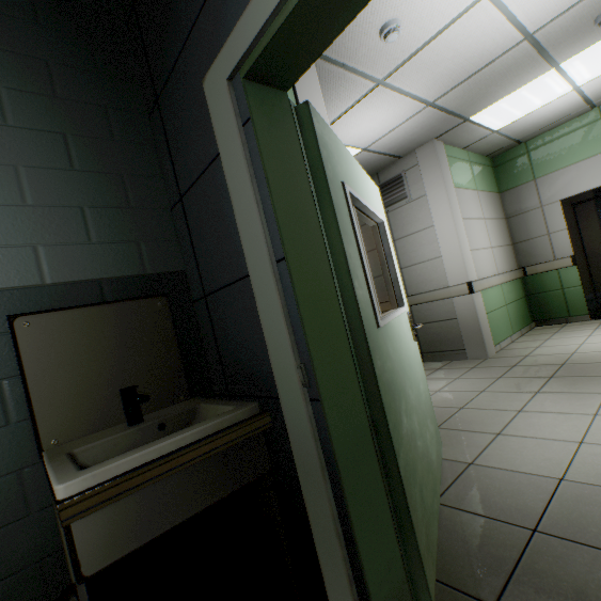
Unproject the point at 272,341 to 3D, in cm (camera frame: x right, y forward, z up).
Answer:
(-10, 124, -15)

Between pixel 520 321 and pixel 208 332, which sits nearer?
pixel 208 332

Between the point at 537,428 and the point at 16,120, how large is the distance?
359cm

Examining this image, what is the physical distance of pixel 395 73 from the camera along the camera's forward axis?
11.2 ft

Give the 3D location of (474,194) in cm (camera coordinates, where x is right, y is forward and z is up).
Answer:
(288, 585, 174)

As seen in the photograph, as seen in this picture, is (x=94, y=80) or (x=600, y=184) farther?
(x=600, y=184)

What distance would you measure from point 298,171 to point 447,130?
471 centimetres

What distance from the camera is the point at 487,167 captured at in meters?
6.48

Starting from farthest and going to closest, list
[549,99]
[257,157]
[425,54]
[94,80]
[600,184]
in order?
[600,184] > [549,99] > [425,54] > [94,80] > [257,157]

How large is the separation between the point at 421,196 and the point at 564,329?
325 centimetres

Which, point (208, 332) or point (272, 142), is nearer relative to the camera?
point (272, 142)

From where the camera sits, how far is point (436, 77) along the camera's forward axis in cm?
365

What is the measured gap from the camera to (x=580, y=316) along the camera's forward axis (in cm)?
602

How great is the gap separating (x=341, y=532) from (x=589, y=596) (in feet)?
3.14

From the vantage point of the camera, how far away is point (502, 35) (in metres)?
3.29

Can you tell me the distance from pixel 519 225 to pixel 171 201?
677cm

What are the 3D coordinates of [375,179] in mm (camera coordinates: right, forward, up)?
(1267, 5975, 2043)

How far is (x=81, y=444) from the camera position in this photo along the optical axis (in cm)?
116

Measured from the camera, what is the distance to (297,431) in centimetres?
121

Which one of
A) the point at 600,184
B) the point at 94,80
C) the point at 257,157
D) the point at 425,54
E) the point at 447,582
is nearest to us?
the point at 257,157

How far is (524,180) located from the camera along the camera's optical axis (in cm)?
638

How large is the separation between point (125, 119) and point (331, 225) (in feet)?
3.96

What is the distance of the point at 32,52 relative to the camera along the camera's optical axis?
1498 millimetres
